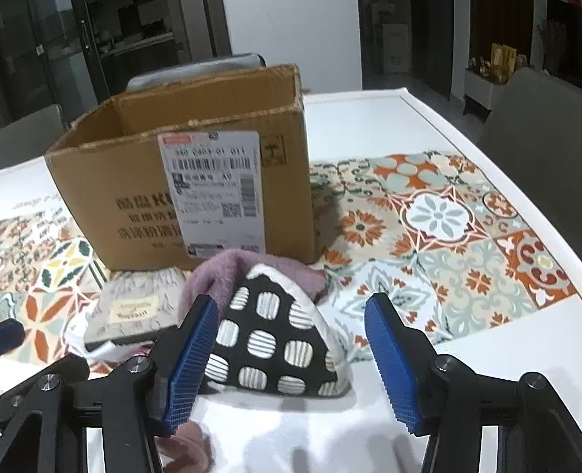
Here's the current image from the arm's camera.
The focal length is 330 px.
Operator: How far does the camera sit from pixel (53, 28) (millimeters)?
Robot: ~1122 millimeters.
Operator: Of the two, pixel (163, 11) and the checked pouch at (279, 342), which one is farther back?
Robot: Pixel (163, 11).
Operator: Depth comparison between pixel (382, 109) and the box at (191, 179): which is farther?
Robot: Pixel (382, 109).
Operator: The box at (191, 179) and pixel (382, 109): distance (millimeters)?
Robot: ~465 millimeters.
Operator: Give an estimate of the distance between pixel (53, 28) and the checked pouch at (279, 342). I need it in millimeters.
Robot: ~1963 millimeters.
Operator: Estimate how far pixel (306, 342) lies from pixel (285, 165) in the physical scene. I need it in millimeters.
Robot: ~121 millimeters.
